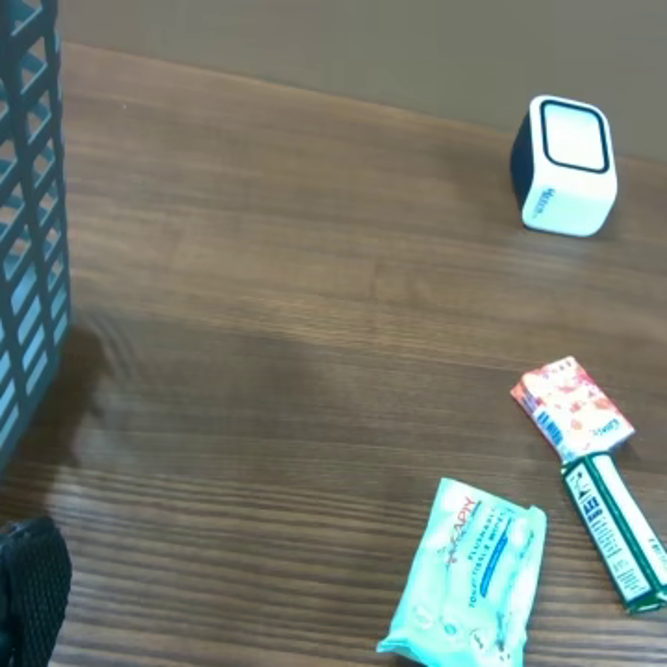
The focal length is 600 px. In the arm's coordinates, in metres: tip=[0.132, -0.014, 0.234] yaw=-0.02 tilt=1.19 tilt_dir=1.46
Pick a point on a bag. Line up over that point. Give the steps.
Bag: at (458, 627)
Spot straight below the gripper: below the image
Offset right in the image ≈ 0.092 m
Offset up in the image ≈ 0.053 m
Image right, in the arm's axes = (cos(yaw), sin(yaw)) = (cos(-0.02), sin(-0.02)) = (1.000, -0.020)
Image up, in the arm's axes = (-sin(yaw), cos(yaw)) = (0.020, 1.000)
Move = offset right · image right + offset up · image up = 0.092 · (1.000, -0.020) + 0.053 · (0.020, 1.000) = (0.093, 0.051) m
Goal = tip + move = (0.132, -0.014) + (0.093, 0.051) = (0.225, 0.037) m
Length of the move = √(0.093² + 0.051²) = 0.106 m
Already lined up (within 0.02 m)? 0.106 ≥ 0.02, so no
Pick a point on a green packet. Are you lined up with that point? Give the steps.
Green packet: at (643, 571)
Spot straight below the gripper: below the image
Offset right in the image ≈ 0.213 m
Offset up in the image ≈ 0.093 m
Image right, in the arm's axes = (cos(yaw), sin(yaw)) = (cos(-0.02), sin(-0.02)) = (1.000, -0.020)
Image up, in the arm's axes = (-sin(yaw), cos(yaw)) = (0.020, 1.000)
Move = offset right · image right + offset up · image up = 0.213 · (1.000, -0.020) + 0.093 · (0.020, 1.000) = (0.215, 0.089) m
Goal = tip + move = (0.132, -0.014) + (0.215, 0.089) = (0.347, 0.075) m
Length of the move = √(0.215² + 0.089²) = 0.233 m
Lined up (within 0.02 m)? 0.233 ≥ 0.02, so no
